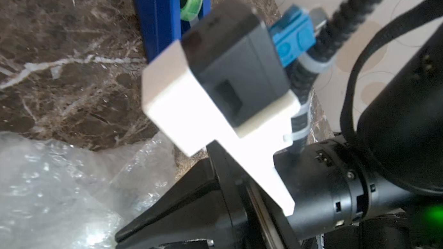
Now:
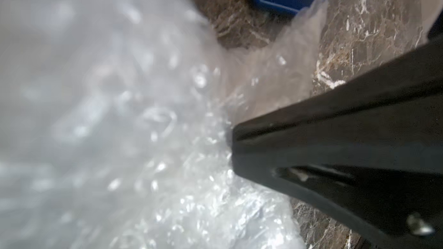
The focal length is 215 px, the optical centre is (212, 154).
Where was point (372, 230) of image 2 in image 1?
moved
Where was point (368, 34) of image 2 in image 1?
hidden
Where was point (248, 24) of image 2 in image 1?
hidden
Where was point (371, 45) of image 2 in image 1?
hidden
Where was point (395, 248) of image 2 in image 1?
moved
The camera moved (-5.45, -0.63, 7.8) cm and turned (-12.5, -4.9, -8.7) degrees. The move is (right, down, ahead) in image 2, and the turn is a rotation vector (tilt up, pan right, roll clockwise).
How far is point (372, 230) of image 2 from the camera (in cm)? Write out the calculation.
Same point in image 1: it moved, so can't triangulate
Depth ≈ 7.9 cm
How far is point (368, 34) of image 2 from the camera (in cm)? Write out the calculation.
Same point in image 1: hidden, so can't triangulate
Depth ≈ 26.7 cm
